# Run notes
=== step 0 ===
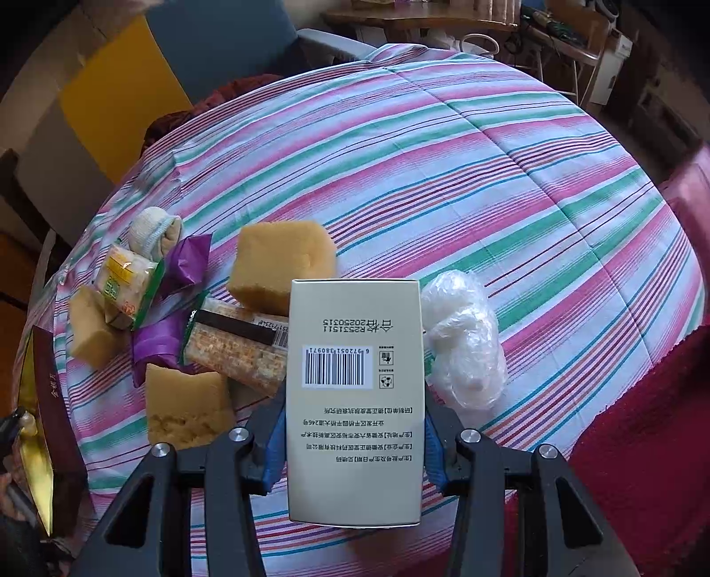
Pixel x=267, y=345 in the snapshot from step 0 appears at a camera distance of 15.5 cm.
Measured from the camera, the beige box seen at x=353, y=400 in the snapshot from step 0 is 9.5 cm away.
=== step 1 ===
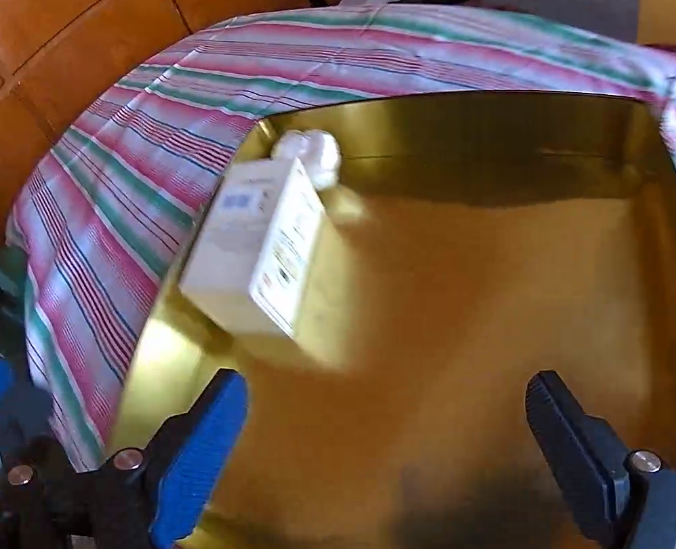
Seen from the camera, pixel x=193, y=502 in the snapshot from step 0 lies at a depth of 14.5 cm.
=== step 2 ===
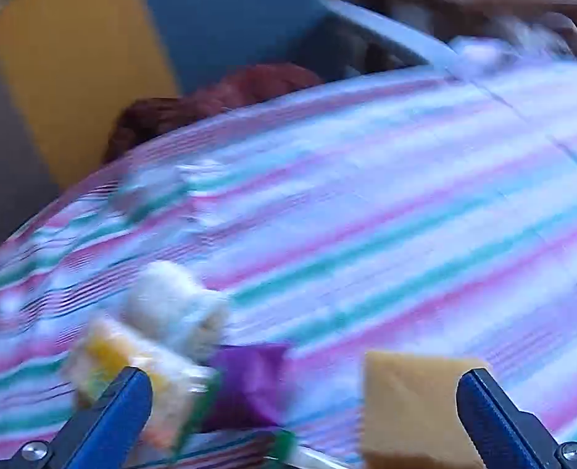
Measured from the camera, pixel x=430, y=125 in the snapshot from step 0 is 22.9 cm away.
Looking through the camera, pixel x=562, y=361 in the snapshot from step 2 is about 16.6 cm away.
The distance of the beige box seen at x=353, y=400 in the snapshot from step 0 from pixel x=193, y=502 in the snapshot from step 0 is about 17.7 cm.
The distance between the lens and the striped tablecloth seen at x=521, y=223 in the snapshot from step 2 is 23.9 cm.
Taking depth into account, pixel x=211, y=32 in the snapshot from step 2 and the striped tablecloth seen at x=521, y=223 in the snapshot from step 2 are 73.5 cm apart.
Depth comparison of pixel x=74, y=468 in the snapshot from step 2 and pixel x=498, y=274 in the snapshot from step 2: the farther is pixel x=498, y=274 in the snapshot from step 2.
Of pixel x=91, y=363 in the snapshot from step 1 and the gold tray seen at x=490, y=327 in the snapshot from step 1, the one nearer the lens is the gold tray seen at x=490, y=327 in the snapshot from step 1.
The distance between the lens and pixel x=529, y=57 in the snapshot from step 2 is 42.4 cm.
